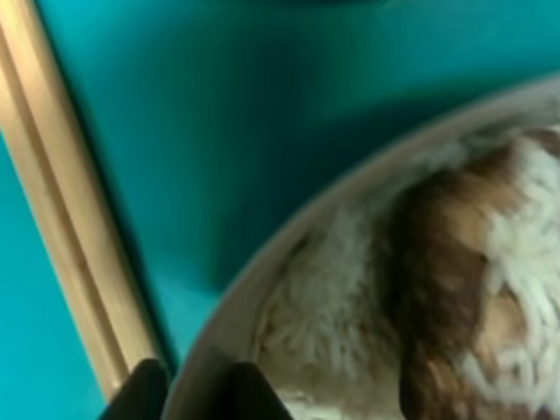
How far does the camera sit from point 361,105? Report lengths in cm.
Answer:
approximately 10.3 centimetres
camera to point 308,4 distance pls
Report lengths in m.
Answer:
approximately 0.099 metres
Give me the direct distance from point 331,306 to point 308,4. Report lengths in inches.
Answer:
approximately 2.1 inches
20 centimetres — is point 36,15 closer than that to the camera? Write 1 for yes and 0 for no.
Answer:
1
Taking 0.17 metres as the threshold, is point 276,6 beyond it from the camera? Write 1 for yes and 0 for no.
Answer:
0
